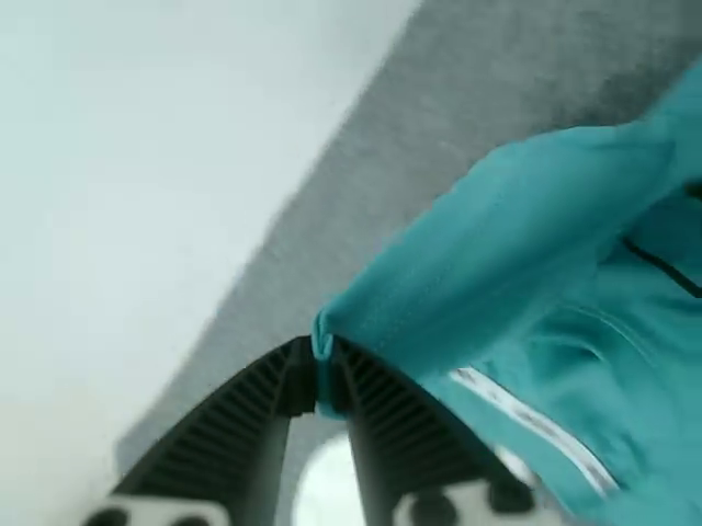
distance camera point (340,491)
around 31.6 centimetres

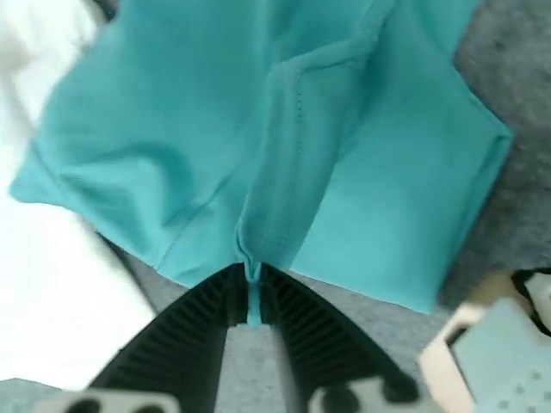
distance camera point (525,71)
around 18.9 centimetres

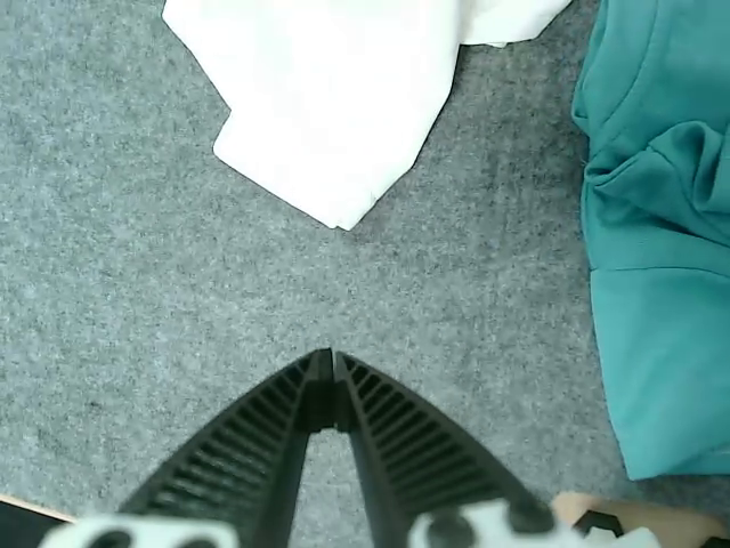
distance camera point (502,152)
around 24.4 centimetres

